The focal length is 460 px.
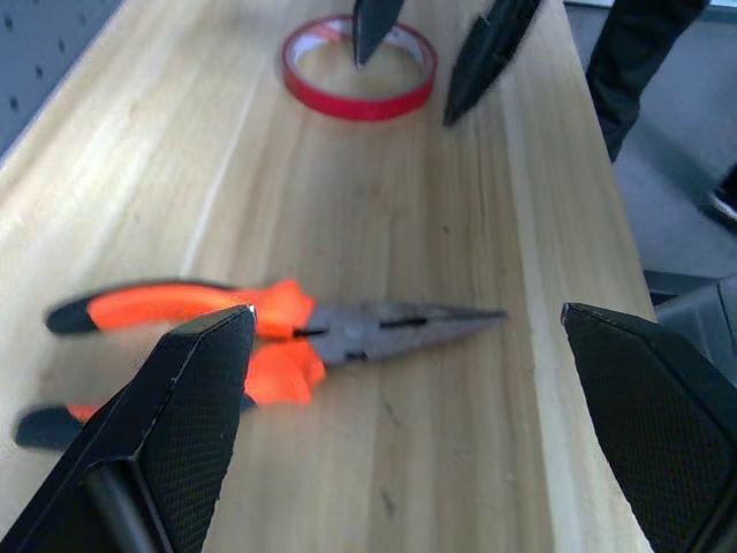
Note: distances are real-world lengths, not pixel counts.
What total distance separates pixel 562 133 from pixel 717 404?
0.20 m

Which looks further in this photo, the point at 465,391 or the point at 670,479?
the point at 465,391

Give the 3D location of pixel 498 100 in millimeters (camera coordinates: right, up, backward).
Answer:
(71, 97, -244)

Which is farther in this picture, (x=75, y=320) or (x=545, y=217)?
(x=545, y=217)

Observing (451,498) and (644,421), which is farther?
(451,498)

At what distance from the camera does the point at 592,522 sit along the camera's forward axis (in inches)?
5.42

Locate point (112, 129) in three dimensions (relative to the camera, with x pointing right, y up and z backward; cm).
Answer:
(-12.3, 7.2, -21.6)

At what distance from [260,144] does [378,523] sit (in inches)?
6.66

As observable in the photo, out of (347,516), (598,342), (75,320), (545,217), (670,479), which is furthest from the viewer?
(545,217)

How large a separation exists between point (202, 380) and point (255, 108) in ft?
0.63

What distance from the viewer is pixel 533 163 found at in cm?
22.1

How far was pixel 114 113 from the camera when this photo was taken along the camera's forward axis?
22.2 centimetres

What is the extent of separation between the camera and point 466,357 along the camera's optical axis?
16.4 cm

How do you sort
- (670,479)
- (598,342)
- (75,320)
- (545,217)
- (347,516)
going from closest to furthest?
(670,479) < (598,342) < (347,516) < (75,320) < (545,217)

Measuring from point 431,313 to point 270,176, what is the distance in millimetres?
98

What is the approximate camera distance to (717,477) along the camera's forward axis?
0.192 ft

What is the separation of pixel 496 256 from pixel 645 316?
0.06 meters

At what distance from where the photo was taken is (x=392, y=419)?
0.15 metres

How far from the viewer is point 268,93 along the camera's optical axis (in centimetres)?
23.8

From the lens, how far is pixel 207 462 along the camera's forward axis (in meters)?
0.07

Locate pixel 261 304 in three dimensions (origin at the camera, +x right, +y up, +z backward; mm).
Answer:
(-37, -9, -160)

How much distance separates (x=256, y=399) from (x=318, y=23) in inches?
8.89

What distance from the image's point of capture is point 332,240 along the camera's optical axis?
189mm
